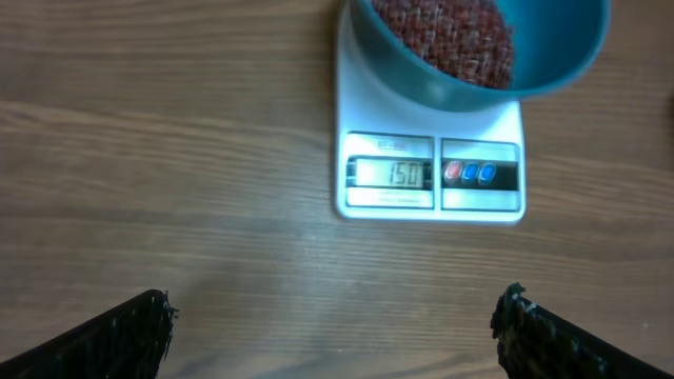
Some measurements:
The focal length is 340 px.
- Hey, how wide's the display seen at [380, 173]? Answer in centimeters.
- I'd estimate 2.0 centimeters.
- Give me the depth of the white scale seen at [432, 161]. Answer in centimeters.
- 26.0 centimeters.
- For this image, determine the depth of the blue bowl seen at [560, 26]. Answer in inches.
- Estimated at 9.3 inches.
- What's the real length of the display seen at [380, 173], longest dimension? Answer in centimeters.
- I'd say 5.1 centimeters.
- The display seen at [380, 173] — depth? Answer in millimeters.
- It's 252 millimeters away.
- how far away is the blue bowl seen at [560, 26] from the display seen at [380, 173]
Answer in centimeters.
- Estimated: 16.2 centimeters.
